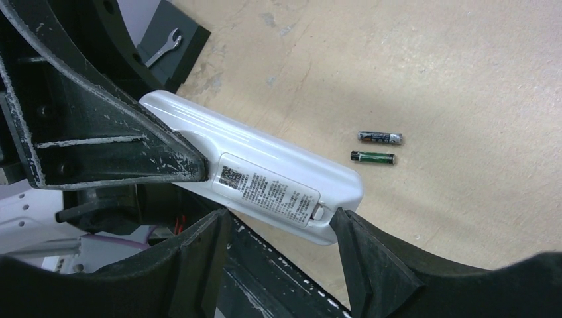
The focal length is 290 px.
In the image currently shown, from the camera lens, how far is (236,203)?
6.29 inches

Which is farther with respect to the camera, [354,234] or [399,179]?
[399,179]

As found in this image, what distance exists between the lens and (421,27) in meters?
0.278

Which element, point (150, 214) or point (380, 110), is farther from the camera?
point (150, 214)

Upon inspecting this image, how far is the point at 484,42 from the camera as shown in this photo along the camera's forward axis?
9.65 inches

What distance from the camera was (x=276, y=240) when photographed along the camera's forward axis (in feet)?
1.118

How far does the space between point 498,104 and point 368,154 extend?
0.112 metres

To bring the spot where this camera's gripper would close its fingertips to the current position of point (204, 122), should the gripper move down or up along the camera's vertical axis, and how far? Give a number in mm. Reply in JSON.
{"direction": "up", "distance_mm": 47}

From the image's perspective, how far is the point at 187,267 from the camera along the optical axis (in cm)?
9.0

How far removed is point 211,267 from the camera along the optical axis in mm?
119

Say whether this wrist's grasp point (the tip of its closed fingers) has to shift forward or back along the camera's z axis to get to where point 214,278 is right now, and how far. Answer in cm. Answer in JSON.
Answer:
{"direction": "back", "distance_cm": 2.6}

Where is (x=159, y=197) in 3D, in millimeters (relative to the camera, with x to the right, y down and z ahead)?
(-178, 47, 402)

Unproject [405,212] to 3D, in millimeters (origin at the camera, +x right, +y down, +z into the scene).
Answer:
(109, 46, 262)

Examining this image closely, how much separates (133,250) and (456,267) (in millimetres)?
546

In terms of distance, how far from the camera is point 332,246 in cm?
29.9

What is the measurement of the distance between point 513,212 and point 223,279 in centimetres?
31.9

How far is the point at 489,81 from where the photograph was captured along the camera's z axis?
23.9 centimetres

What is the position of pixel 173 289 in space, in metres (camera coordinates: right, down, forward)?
(-0.031, 0.035, 0.079)

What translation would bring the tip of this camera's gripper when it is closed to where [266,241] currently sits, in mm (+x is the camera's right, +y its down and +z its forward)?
(-22, 69, 201)

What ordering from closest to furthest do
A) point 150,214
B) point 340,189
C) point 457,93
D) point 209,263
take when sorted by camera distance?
1. point 209,263
2. point 340,189
3. point 457,93
4. point 150,214

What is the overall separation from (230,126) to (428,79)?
20.8cm

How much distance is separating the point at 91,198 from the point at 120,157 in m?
0.225

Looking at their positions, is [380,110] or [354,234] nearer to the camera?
[354,234]

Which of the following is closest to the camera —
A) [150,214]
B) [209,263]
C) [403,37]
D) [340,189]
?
[209,263]

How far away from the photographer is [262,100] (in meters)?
0.383

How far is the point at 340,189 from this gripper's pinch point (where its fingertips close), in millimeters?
33

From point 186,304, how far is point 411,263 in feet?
0.224
